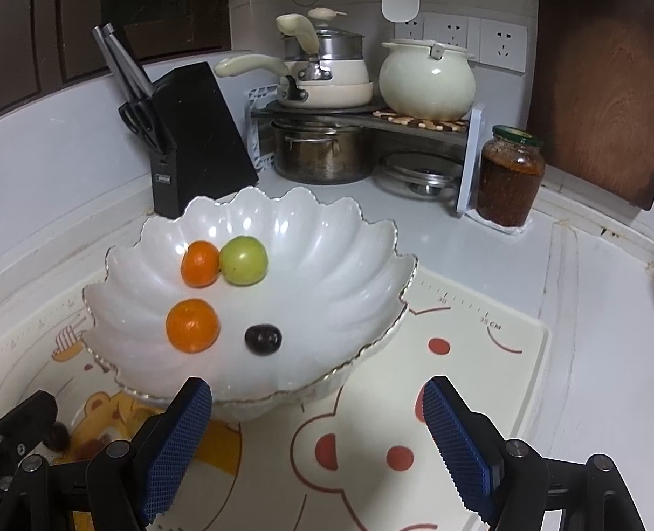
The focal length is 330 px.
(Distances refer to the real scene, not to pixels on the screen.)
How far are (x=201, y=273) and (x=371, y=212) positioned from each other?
276 millimetres

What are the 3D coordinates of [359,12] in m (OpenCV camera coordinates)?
(0.071, -0.530, 0.545)

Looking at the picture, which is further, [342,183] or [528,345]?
[342,183]

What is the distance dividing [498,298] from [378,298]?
15.4cm

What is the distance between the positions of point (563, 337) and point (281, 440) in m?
0.30

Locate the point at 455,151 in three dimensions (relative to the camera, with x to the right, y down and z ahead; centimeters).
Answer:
(25.2, -22.6, 59.2)

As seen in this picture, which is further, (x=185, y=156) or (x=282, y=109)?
(x=282, y=109)

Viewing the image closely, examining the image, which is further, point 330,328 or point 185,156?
point 185,156

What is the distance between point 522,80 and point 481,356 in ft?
1.62

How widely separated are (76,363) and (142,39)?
547mm

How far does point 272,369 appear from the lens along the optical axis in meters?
0.25

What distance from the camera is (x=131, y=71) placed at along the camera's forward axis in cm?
31.0

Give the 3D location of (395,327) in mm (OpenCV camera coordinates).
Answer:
(43, 38, 203)

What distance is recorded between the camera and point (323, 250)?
1.185ft

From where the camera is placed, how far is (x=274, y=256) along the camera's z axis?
1.219 ft

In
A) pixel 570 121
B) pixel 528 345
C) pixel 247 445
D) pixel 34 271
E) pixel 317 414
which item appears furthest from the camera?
pixel 570 121

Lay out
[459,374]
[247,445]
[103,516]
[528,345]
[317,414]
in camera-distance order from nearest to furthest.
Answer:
1. [103,516]
2. [247,445]
3. [317,414]
4. [459,374]
5. [528,345]

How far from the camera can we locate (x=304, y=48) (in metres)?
0.44

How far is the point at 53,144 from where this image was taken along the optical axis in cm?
33.7

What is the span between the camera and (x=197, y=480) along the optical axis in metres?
0.18

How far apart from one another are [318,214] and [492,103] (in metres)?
0.42

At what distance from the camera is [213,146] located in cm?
45.8

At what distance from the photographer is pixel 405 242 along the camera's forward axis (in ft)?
1.40
